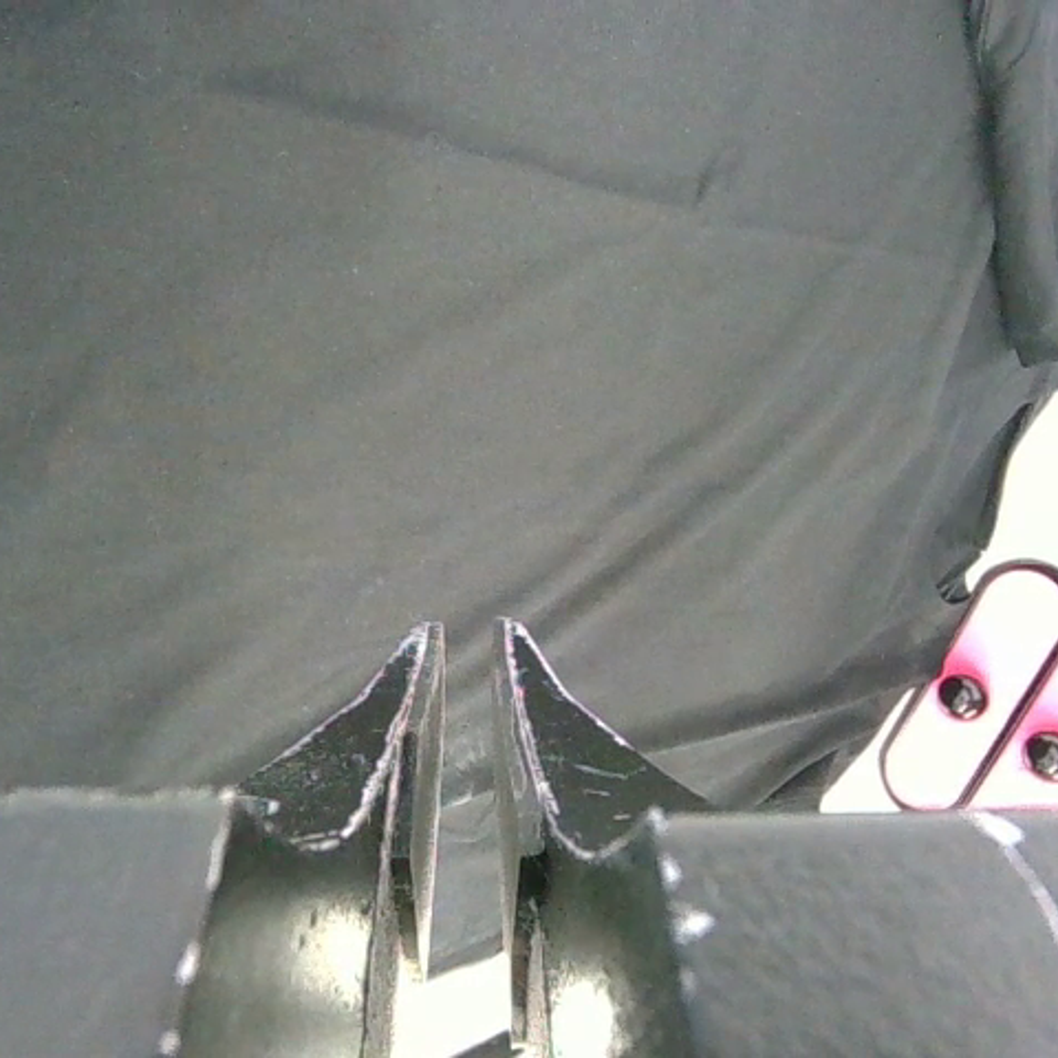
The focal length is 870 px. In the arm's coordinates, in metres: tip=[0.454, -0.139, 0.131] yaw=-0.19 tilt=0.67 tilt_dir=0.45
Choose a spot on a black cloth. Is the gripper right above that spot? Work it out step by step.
Black cloth: pixel (219, 342)
Going straight down, the gripper lands at: (237, 425)
Offset right in the image: about -0.002 m
Offset up in the image: about 0.024 m
Image right, in the arm's axes = (cos(yaw), sin(yaw)) = (cos(-0.19), sin(-0.19)) = (0.982, -0.189)
Image up, in the arm's axes = (-sin(yaw), cos(yaw)) = (0.189, 0.982)
Move = offset right * image right + offset up * image up = -0.002 * (0.982, -0.189) + 0.024 * (0.189, 0.982) = (0.003, 0.024) m
Target = tip + move = (0.454, -0.139) + (0.003, 0.024) = (0.457, -0.115) m
Length of the move = sqrt(0.003^2 + 0.024^2) = 0.024 m
Lined up (within 0.02 m)? 0.024 >= 0.02, so no
